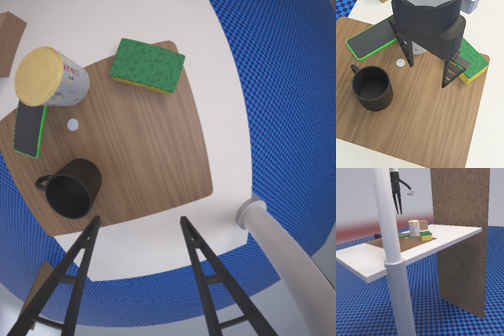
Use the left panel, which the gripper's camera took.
Query: Guess how far the can @ column 50, row 79 is from the lens. A rough figure will do.
Result: 12 cm
Query: Which object, the coin @ column 73, row 124 or the sponge @ column 147, row 66, has more distance to the camera?
Result: the coin
Query: Camera-to-phone @ column 29, row 129 range? A rough figure will do.
Result: 21 cm
Query: Would you say point column 25, row 107 or point column 187, row 273 is farther from the camera?
Result: point column 187, row 273
